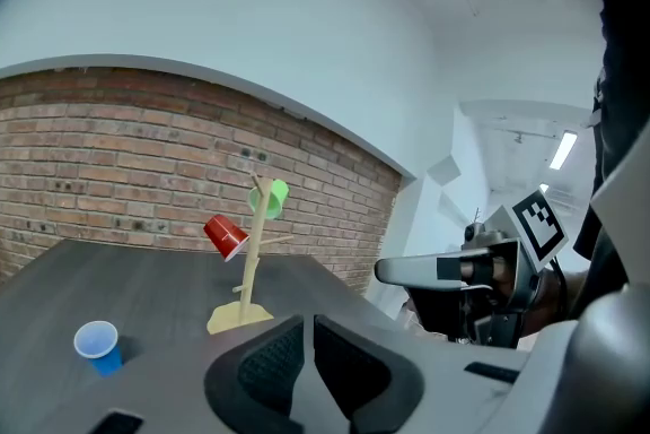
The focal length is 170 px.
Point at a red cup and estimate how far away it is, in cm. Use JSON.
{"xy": [226, 236], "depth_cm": 30.2}
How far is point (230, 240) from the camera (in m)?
0.302
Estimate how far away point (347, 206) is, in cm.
103.8
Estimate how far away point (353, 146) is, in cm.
93.4
